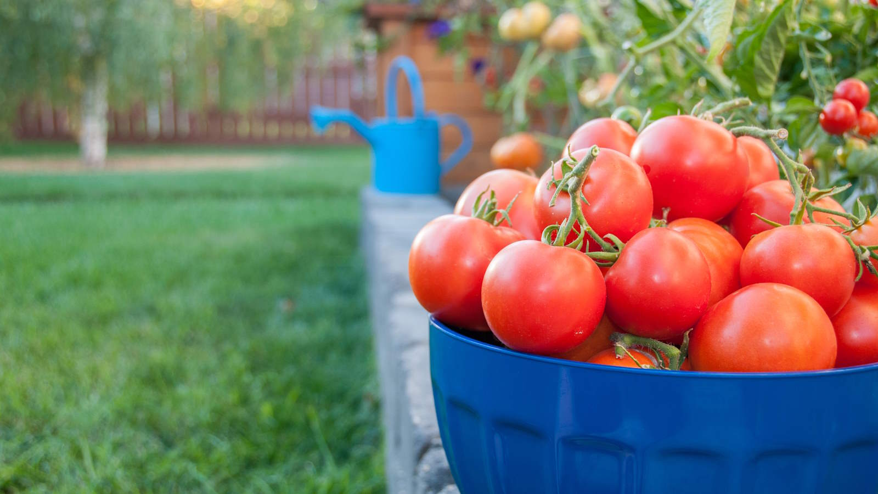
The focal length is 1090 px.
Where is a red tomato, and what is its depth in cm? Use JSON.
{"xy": [763, 332], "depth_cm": 53.7}
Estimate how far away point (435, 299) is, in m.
0.584
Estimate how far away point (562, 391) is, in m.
0.539
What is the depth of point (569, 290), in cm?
54.1
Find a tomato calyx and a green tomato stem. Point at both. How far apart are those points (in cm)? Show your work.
Tomato calyx: pixel (577, 214), depth ≈ 55.1 cm
Green tomato stem: pixel (652, 346), depth ≈ 55.6 cm
Gap in the image plane ≈ 7.8 cm
Depth gap = 55.6 - 55.1 = 0.5 cm
Total distance = sqrt(gap in the image plane^2 + depth gap^2) = sqrt(7.8^2 + 0.5^2) = 7.8 cm
